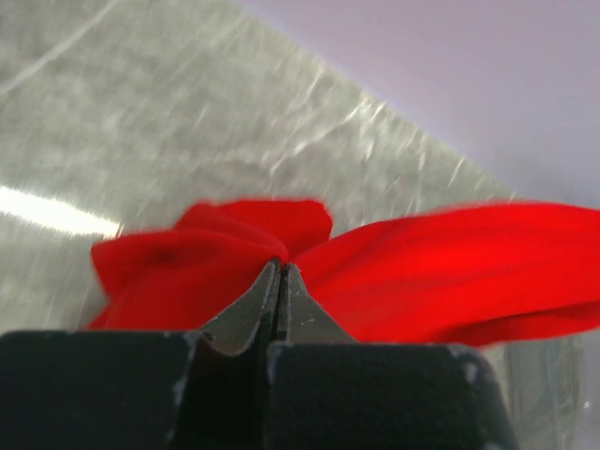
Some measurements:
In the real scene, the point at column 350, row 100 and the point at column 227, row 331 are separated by 44.6 cm, point to point.
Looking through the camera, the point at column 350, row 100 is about 47.6 cm away.
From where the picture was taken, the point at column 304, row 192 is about 43.6 cm away.
